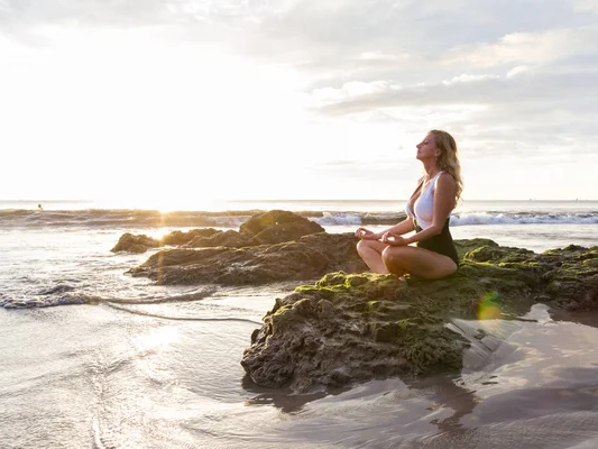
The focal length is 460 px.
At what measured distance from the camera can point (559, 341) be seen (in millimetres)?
4565

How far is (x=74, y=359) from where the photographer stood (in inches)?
199

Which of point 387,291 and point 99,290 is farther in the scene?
point 99,290

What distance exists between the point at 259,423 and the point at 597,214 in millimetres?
50910

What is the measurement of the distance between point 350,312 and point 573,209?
7760 cm

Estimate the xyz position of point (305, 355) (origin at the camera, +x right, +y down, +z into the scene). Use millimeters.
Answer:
(62, 1176, 4156)

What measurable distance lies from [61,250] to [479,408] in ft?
58.1

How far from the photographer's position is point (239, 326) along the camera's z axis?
6204 millimetres

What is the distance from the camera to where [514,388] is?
3.48 metres

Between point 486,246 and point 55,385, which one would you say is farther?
point 486,246

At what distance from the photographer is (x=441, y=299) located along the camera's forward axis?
17.6 ft

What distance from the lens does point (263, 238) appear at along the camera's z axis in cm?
1520

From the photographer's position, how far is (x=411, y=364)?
399 cm

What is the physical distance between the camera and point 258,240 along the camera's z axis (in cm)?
1503

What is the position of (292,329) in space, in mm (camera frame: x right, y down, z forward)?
(-63, 995, 4382)

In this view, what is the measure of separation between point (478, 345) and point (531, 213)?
49822mm

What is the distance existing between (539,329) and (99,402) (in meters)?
4.42

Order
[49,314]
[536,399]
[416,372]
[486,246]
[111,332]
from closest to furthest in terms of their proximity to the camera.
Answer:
[536,399], [416,372], [111,332], [49,314], [486,246]

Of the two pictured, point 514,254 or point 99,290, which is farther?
point 99,290

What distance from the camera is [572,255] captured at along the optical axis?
7.47 m

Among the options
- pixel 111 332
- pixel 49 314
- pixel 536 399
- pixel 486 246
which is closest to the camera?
pixel 536 399

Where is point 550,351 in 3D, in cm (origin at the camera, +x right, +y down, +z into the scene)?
(236, 120, 427)

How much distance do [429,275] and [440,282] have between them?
17 cm
